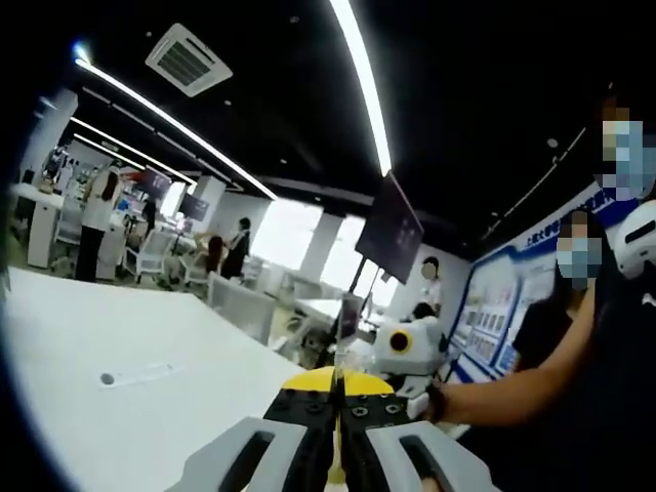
* **the spot at pixel (447, 287) depth estimate:** 4.1 metres
* **the spot at pixel (462, 318) depth estimate:** 3.5 metres
* **the spot at pixel (193, 132) depth estimate:** 2.5 metres
* **the spot at pixel (319, 252) depth estimate:** 5.0 metres
* **the spot at pixel (419, 90) depth estimate:** 1.3 metres
* **the spot at pixel (217, 177) depth estimate:** 5.1 metres
* **measured distance the spot at pixel (256, 230) to the spot at pixel (462, 318):** 5.1 metres
* **distance camera to the spot at pixel (256, 230):** 5.3 metres
